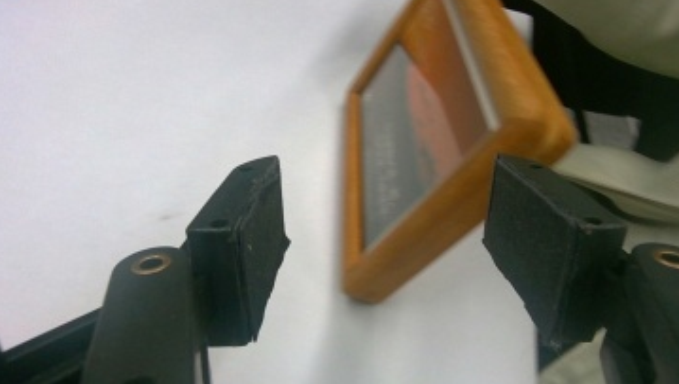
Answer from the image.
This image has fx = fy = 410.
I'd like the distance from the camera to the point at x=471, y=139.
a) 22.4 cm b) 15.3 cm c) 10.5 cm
b

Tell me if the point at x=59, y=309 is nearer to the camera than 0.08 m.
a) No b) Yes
a

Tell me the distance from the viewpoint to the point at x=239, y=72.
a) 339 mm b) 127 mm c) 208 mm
a

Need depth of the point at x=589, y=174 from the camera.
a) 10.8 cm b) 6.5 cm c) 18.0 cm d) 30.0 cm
d

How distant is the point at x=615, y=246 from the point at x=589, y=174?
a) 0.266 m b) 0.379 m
a

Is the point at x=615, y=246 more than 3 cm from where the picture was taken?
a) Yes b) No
a

